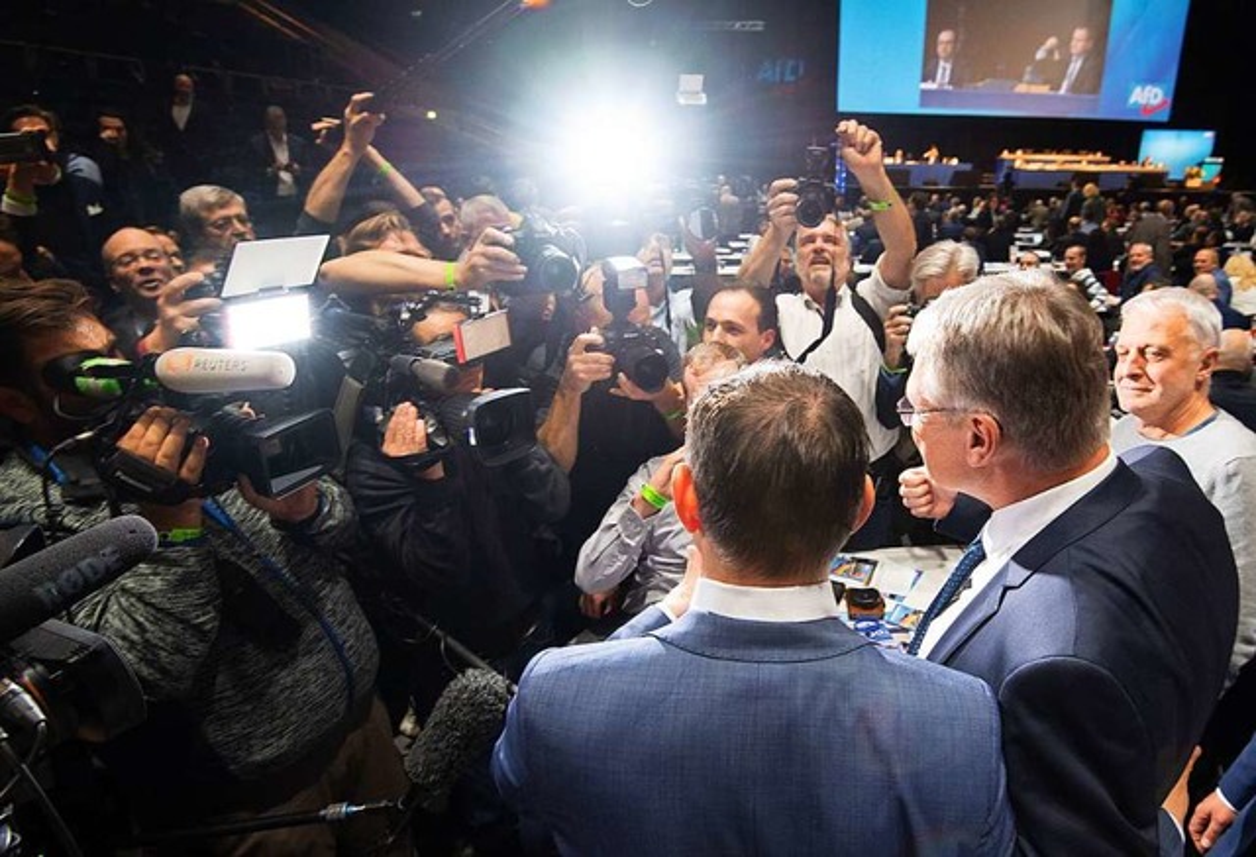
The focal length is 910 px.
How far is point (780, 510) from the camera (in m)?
0.81
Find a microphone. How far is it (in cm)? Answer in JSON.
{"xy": [224, 371], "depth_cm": 97.8}
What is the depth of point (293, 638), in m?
1.26
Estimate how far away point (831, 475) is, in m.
0.81
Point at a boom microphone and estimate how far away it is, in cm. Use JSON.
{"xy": [456, 736], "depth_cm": 126.3}
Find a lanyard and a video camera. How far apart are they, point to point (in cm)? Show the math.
Lanyard: at (291, 589), depth ≈ 126.2 cm
Video camera: at (212, 414), depth ≈ 103.5 cm
Gap in the image plane ≈ 23.9 cm
Depth gap = 126.2 - 103.5 = 22.7 cm
Total distance = √(gap in the image plane² + depth gap²) = √(23.9² + 22.7²) = 33.0 cm
